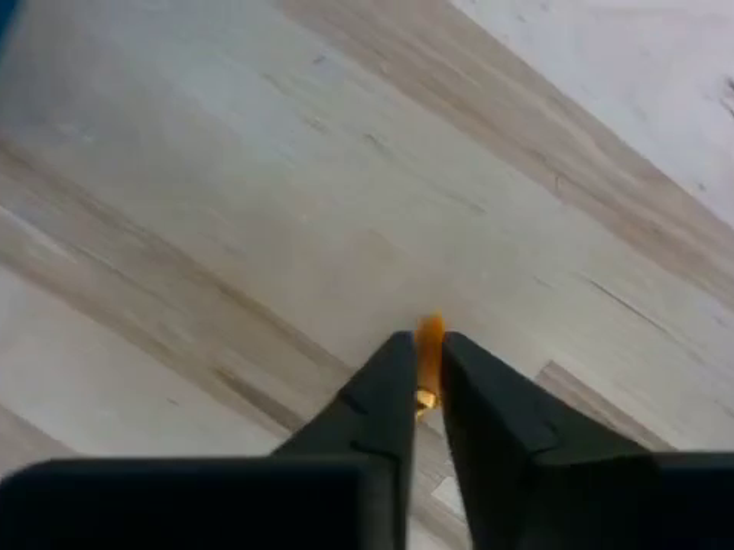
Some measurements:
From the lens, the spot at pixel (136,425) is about 0.11 meters away.
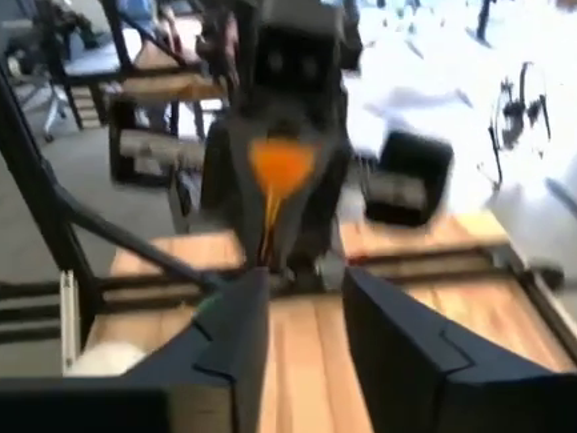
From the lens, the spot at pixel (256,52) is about 0.23 meters away.
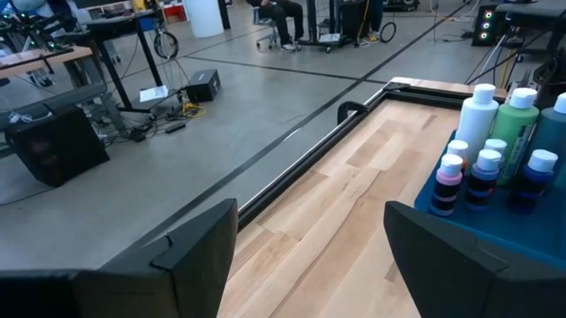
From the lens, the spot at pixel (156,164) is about 2.38 meters away.
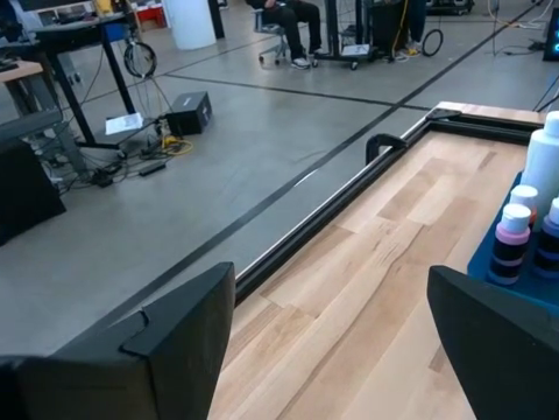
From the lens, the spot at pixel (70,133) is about 2.81 meters away.
